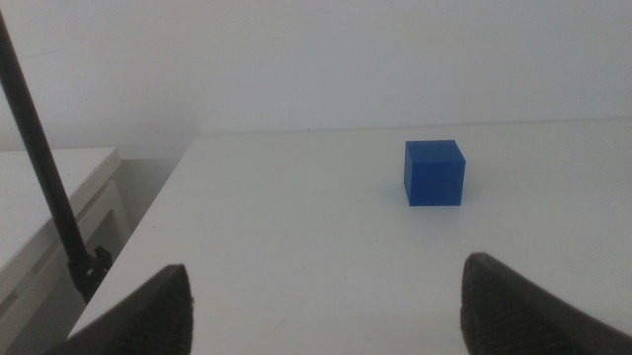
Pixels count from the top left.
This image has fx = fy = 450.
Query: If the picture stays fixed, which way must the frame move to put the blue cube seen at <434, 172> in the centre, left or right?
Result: right
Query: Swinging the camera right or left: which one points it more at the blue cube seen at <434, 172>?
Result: right
